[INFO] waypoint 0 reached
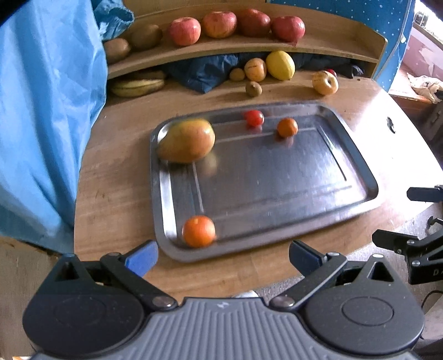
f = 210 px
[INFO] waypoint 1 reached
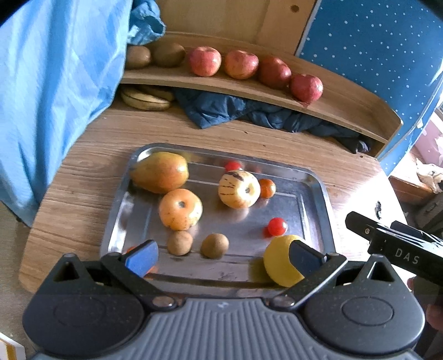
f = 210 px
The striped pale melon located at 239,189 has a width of 5.4 cm.
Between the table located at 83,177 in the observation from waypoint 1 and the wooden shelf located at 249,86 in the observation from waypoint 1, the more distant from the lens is the wooden shelf.
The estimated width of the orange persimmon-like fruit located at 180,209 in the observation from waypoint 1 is 4.7 cm.
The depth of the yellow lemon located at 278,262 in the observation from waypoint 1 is 20.0 cm.
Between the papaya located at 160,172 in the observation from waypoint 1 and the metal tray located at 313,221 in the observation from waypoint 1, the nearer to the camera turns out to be the papaya.
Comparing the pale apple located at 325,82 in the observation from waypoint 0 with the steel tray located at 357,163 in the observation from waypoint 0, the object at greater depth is the pale apple.
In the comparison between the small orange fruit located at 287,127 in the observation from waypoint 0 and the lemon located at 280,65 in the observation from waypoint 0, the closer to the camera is the small orange fruit.
